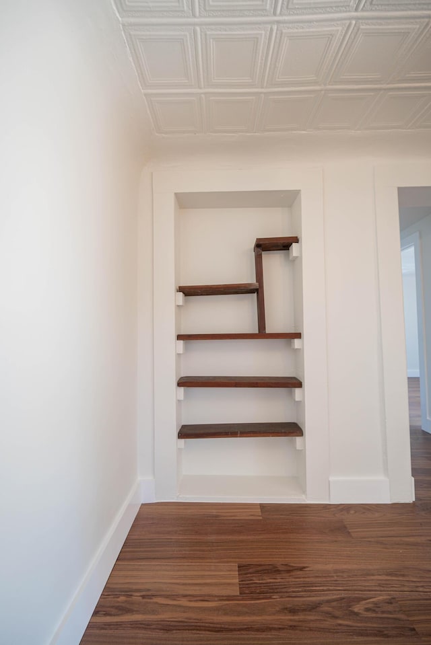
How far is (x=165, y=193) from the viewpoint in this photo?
181 centimetres

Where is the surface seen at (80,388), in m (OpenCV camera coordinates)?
(-0.49, 0.24, 1.01)

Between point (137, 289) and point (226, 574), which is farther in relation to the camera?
point (137, 289)

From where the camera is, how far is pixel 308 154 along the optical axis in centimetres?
176

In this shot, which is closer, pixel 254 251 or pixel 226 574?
pixel 226 574

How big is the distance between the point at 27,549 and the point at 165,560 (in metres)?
0.79

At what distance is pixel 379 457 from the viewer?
1.74 meters

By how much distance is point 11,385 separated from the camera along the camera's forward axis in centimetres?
67

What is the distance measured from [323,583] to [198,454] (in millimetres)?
999

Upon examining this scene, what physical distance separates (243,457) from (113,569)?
983mm

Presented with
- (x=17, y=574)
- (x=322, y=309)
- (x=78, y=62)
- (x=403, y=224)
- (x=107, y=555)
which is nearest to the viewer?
(x=17, y=574)

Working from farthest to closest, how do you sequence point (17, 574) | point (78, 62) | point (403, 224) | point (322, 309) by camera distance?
point (403, 224), point (322, 309), point (78, 62), point (17, 574)

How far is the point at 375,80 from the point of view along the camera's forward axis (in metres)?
1.29

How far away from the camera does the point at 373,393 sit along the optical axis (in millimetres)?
1758

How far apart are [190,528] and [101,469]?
654mm

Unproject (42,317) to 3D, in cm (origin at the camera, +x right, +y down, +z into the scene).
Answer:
(-49, -2, 80)

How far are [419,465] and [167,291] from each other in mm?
2289

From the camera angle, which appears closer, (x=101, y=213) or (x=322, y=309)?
(x=101, y=213)

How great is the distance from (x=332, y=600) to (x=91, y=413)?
1.18 metres

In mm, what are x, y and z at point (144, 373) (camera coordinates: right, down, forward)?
(-446, 321, 1767)

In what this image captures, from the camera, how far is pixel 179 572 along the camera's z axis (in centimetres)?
122

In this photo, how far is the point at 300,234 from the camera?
5.93ft

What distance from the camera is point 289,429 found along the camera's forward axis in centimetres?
177
